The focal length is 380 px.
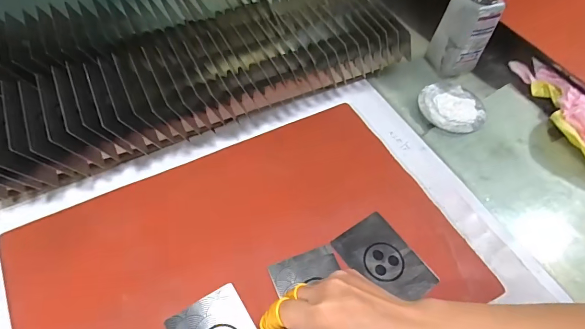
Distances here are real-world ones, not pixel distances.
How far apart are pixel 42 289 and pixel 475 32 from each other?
541 millimetres

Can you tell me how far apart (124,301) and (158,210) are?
0.282ft

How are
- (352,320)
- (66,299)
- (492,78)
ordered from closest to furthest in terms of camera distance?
1. (352,320)
2. (66,299)
3. (492,78)

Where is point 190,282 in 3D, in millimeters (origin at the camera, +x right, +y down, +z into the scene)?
(-89, 103, 333)

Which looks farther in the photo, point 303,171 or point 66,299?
point 303,171

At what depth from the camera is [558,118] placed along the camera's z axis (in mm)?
473

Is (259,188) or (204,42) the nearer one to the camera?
(259,188)

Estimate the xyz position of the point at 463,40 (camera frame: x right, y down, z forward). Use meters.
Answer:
(0.215, -0.155, 0.479)

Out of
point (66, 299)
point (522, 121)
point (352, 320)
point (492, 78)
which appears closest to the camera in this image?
point (352, 320)

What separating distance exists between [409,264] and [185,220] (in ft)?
0.707

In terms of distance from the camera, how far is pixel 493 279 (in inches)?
14.02

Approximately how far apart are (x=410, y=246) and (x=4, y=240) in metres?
0.381

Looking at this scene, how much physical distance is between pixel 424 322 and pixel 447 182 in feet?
0.667

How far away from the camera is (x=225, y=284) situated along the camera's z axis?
1.100 feet

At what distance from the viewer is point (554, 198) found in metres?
0.434

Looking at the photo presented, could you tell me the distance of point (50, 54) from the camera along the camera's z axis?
36.8 centimetres

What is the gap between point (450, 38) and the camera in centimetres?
49.3

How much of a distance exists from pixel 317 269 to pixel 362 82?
0.273 m

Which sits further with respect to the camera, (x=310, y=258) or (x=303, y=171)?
(x=303, y=171)

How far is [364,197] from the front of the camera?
39.7 centimetres

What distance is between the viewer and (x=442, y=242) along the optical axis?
37.4 centimetres

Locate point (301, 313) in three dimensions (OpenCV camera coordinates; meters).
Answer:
(0.006, 0.102, 0.262)

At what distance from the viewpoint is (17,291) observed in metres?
0.328
